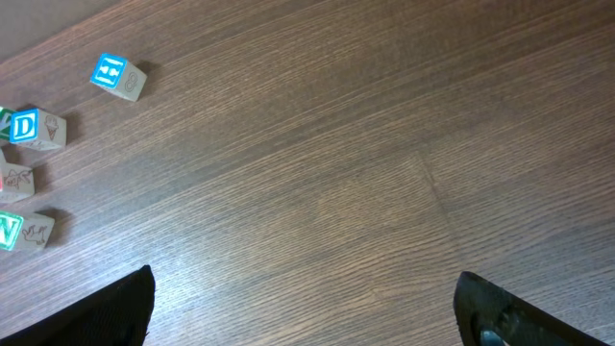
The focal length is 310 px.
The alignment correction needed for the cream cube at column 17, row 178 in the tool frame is 0.28 m left and 0.06 m down.
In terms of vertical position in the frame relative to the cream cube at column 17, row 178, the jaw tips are further down.
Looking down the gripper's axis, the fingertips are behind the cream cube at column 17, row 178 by 0.19 m.
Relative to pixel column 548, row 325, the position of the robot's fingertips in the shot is higher.
